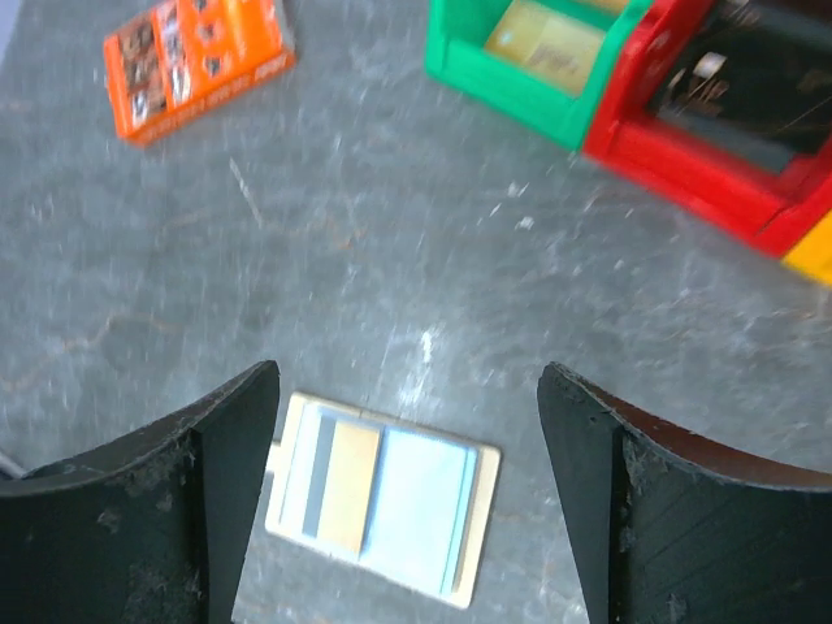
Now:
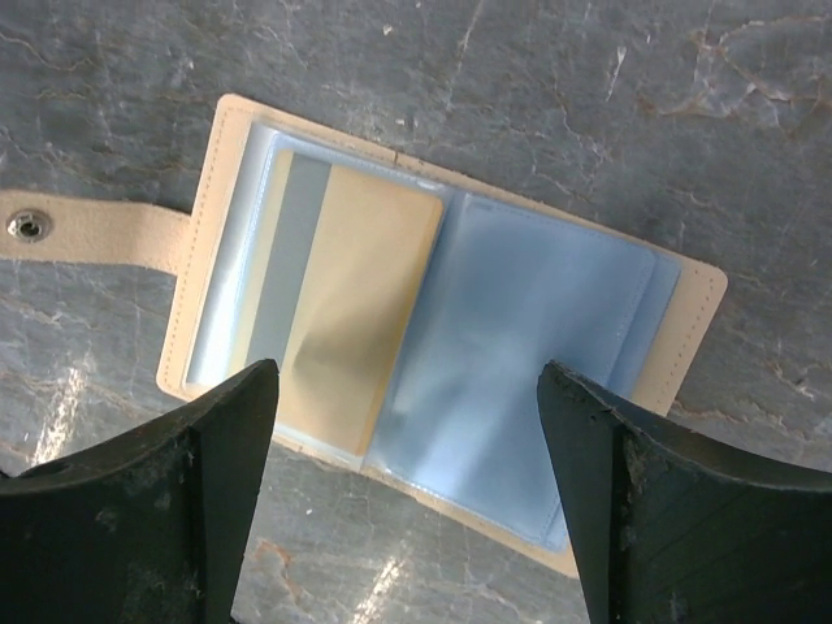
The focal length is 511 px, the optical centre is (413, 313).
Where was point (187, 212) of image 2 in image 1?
[279, 444]
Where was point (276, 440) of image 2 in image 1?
[320, 554]
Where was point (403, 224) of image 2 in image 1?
[365, 443]
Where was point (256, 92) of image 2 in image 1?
[305, 389]
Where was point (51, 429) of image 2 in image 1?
hidden
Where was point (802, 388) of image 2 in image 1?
[548, 503]
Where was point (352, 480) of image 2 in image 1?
[356, 573]
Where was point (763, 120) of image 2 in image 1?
[500, 387]
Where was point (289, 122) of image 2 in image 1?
[319, 404]
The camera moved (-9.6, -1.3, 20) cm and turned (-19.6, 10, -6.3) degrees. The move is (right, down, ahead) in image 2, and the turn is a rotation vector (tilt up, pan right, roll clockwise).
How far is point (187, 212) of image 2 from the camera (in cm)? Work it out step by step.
Match in image 1: (279, 444)
Lens distortion: small
Without the rotation = (279, 444) rotated by (19.6, -10, 6.3) degrees = (177, 248)
Parallax in y = 248 − 212 = 36 px
Pixels from centre = 248 − 313 = -65 px
Depth = (focal length × move down − pixels from centre × move ahead) ÷ parallax = (511 × (-1.3) − (-65) × 20) ÷ 36 = (-664.3 − (-1300)) ÷ 36 = 635.7 ÷ 36 = 17.7 cm
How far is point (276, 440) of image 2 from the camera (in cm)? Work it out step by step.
Match in image 1: (320, 554)
Lens distortion: small
Without the rotation = (320, 554) rotated by (19.6, -10, 6.3) degrees = (220, 355)
Parallax in y = 355 − 440 = -85 px
Pixels from centre = 355 − 313 = 42 px
Depth = (focal length × move down − pixels from centre × move ahead) ÷ parallax = (511 × (-1.3) − 42 × 20) ÷ (-85) = (-664.3 − 840) ÷ (-85) = -1504.3 ÷ (-85) = 17.7 cm
